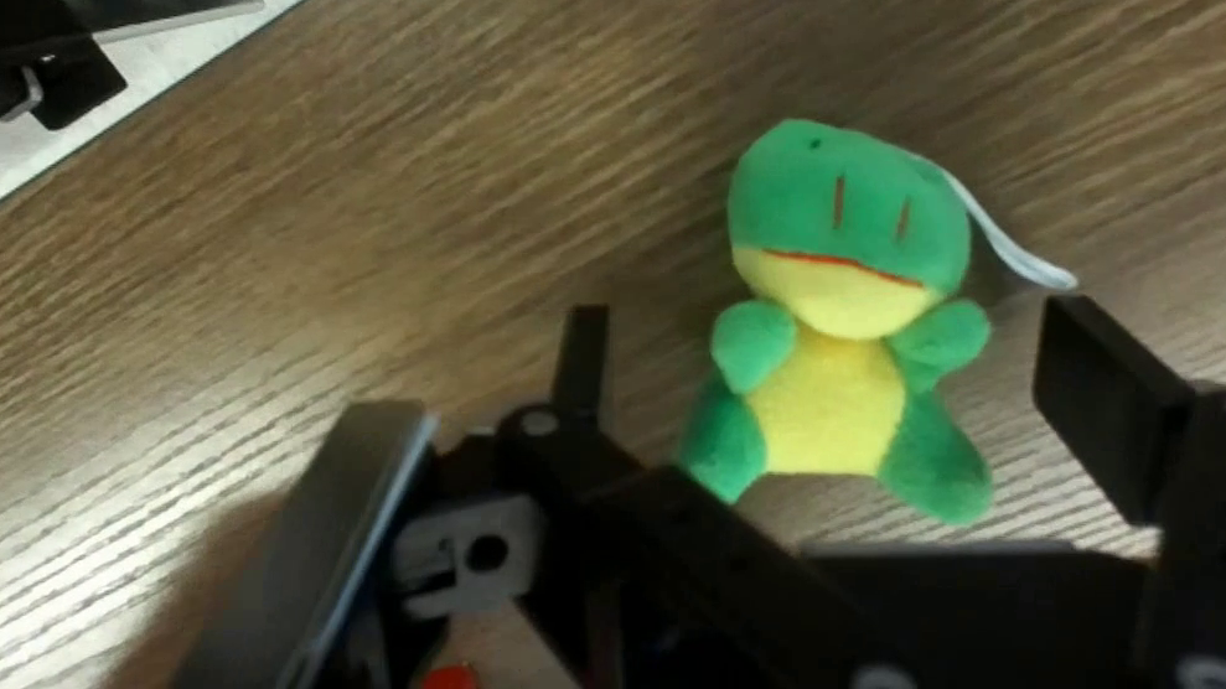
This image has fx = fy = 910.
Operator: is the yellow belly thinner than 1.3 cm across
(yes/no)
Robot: No
